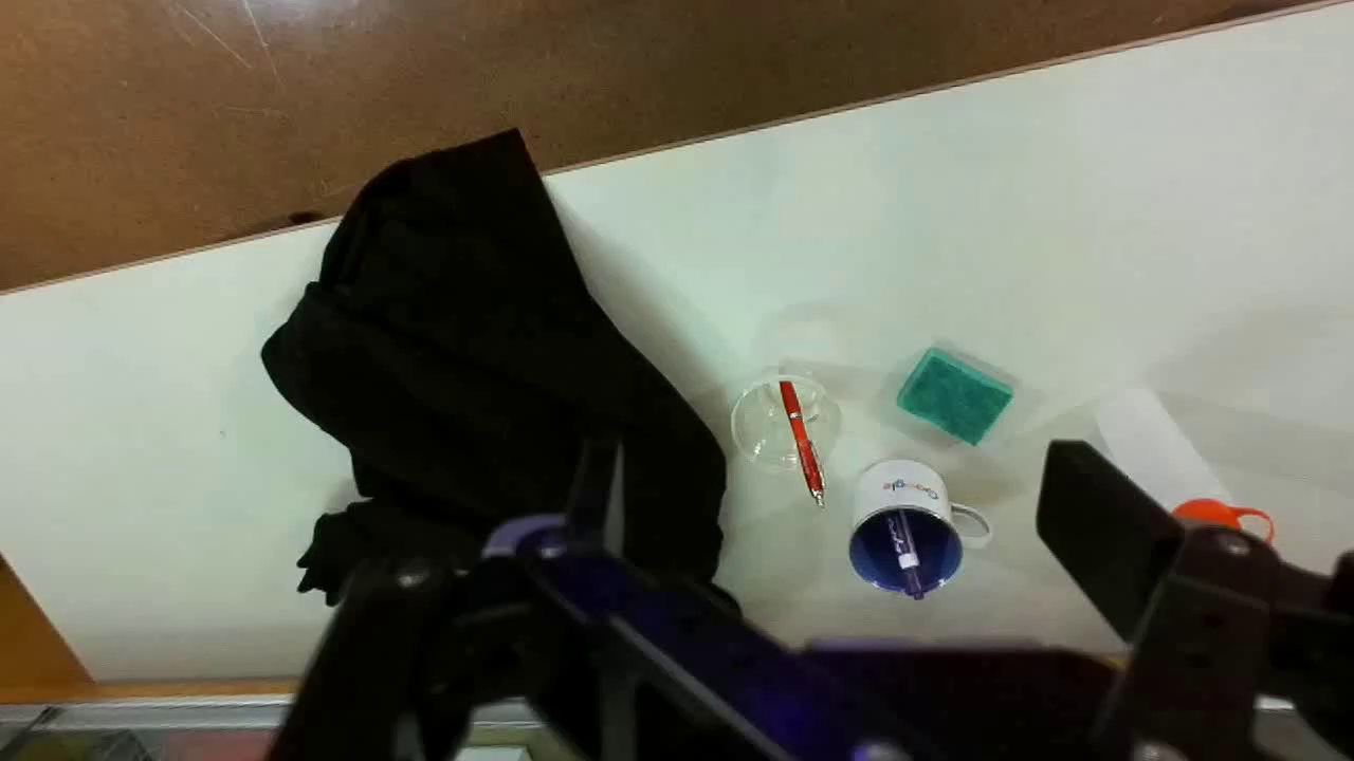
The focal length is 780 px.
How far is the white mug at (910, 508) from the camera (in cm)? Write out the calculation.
Physical size ≈ 12.2 cm
Endpoints: (899, 593), (917, 462)
Size in the image = √((917 − 899)² + (593 − 462)²) = 132 px
Distance = focal length × physical size ÷ size in the image = 780 × 12.2 ÷ 132 = 72.1 cm
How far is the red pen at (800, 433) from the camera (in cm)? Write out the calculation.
Physical size ≈ 11.7 cm
Endpoints: (785, 380), (821, 504)
Size in the image = √((821 − 785)² + (504 − 380)²) = 129 px
Distance = focal length × physical size ÷ size in the image = 780 × 11.7 ÷ 129 = 70.7 cm
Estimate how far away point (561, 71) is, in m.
1.412
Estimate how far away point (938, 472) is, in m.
0.739
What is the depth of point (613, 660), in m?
0.094
